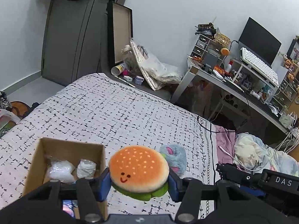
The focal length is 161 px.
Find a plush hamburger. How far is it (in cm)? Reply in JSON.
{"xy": [139, 170], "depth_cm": 11.8}
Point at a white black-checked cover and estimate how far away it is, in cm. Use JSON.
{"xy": [98, 110], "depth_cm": 57.8}
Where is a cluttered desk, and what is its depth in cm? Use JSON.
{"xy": [237, 76], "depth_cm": 83.7}
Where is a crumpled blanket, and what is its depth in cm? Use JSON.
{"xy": [257, 153], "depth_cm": 59.5}
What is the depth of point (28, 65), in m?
1.200
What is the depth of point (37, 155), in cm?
28.6
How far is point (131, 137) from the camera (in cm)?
52.4
